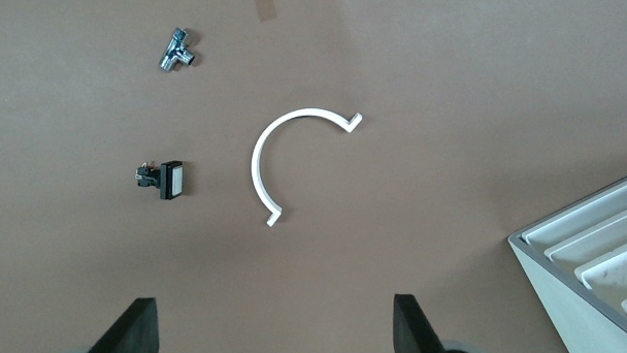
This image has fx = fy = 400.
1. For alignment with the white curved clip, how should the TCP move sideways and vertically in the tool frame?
right by 0.031 metres; up by 0.083 metres
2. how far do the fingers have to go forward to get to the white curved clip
0.386 metres
